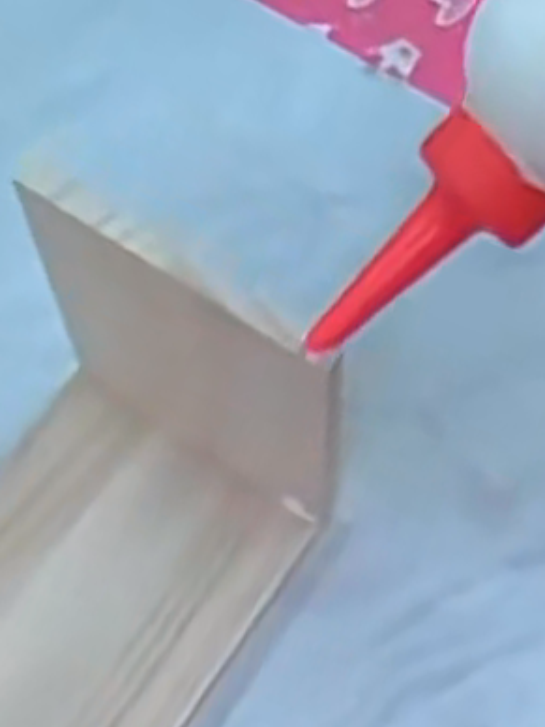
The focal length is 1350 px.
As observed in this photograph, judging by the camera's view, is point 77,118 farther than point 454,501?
Yes

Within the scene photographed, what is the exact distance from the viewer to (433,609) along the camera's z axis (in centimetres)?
38.3

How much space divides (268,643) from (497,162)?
0.569 ft

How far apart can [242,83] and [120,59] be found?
0.04 metres

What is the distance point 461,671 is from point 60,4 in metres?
0.27

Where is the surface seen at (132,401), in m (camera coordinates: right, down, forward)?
(-0.042, 0.011, 0.401)

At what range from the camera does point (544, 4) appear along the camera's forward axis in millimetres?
247

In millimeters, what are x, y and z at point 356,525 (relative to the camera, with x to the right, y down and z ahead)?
(24, 47, 393)

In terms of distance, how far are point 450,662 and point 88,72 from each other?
9.18 inches

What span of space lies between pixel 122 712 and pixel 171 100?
0.675 feet

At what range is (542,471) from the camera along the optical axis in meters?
0.40

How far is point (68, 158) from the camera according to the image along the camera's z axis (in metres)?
0.45

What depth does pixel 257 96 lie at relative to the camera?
0.46 metres

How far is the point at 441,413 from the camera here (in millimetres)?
411

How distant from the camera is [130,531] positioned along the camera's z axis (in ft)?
1.27

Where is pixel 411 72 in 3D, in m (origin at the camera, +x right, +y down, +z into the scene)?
(0.049, -0.103, 0.477)

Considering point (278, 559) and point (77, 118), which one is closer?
point (278, 559)

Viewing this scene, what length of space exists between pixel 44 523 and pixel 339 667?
0.307ft

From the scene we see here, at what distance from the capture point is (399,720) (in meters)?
0.37

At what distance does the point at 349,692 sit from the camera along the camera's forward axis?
375 millimetres
